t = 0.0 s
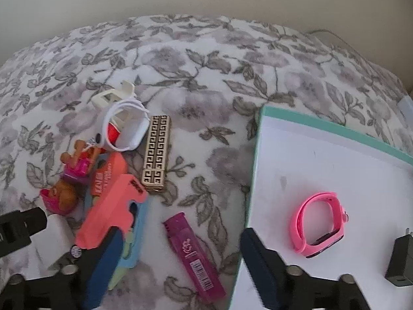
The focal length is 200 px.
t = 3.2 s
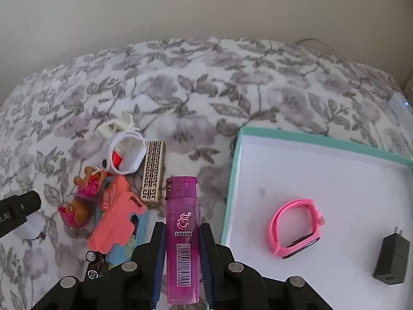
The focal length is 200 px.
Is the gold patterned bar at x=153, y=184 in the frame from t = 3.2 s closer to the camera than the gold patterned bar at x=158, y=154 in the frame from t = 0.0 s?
No.
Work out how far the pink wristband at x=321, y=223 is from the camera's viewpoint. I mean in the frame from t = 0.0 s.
Approx. 0.156 metres.
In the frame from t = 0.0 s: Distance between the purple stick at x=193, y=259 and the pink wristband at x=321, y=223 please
Approx. 0.127 metres.
